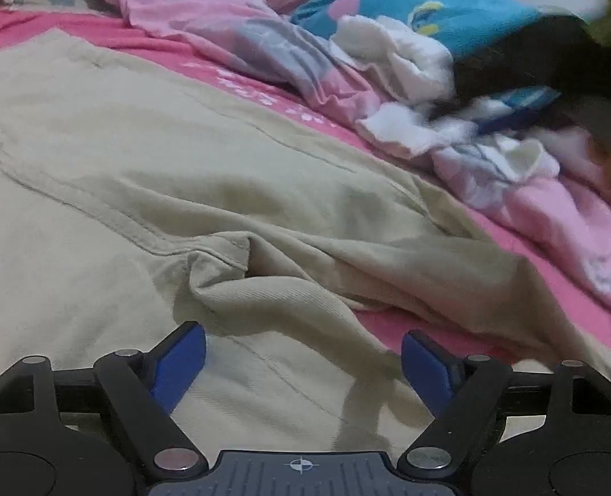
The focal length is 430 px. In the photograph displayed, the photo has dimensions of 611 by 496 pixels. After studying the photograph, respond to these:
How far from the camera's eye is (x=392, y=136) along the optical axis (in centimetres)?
44.3

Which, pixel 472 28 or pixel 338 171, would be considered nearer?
pixel 338 171

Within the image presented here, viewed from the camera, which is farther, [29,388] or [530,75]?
[530,75]

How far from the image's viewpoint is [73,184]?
6.60 inches

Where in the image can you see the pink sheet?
(165, 38)

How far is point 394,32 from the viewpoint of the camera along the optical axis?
481 millimetres

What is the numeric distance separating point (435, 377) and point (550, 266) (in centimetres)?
35.2

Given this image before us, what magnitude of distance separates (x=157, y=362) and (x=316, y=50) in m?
0.486

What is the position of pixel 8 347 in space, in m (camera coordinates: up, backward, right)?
(-0.031, -0.105, -0.090)

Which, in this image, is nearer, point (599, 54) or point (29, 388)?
point (29, 388)

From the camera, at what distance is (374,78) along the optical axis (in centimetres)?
51.0

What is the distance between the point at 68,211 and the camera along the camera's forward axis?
0.157 meters

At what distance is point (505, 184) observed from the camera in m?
0.424

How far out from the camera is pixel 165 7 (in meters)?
0.539

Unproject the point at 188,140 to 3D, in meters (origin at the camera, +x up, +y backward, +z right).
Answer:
(0.068, -0.259, -0.074)

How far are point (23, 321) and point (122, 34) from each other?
1.582 feet

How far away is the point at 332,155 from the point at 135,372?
28.5cm

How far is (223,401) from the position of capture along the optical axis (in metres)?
0.127
